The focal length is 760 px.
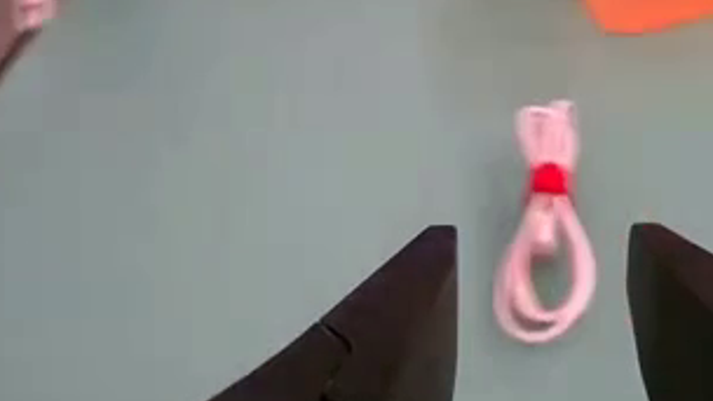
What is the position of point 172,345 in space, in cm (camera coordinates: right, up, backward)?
(-7.5, -6.0, -34.3)

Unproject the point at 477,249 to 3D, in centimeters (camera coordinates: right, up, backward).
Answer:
(5.4, -2.1, -33.4)

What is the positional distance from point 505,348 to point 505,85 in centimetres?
16.7

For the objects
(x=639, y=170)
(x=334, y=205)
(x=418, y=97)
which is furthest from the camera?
(x=418, y=97)

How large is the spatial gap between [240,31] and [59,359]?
9.82 inches

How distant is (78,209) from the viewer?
42.7cm

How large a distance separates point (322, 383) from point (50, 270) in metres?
0.36

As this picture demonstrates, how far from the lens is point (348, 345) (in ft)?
0.23

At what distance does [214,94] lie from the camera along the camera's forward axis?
475 mm

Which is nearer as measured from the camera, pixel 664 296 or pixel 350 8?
pixel 664 296

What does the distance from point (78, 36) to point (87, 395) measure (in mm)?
322

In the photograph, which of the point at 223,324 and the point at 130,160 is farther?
the point at 130,160

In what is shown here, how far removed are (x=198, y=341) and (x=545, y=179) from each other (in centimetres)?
16.2

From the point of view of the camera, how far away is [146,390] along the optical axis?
33.0 cm

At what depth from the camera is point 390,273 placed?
3.43 inches

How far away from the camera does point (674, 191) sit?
32.5cm

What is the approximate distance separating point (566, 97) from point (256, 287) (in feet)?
0.60

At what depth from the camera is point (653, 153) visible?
34.5cm

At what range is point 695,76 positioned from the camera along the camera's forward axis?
376 mm

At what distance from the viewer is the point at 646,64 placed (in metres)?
0.39

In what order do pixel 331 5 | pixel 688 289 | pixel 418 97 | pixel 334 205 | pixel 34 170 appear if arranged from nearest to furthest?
pixel 688 289, pixel 334 205, pixel 418 97, pixel 34 170, pixel 331 5

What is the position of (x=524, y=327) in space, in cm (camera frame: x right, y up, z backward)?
(6.6, -5.0, -29.8)

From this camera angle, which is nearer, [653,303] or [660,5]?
[653,303]
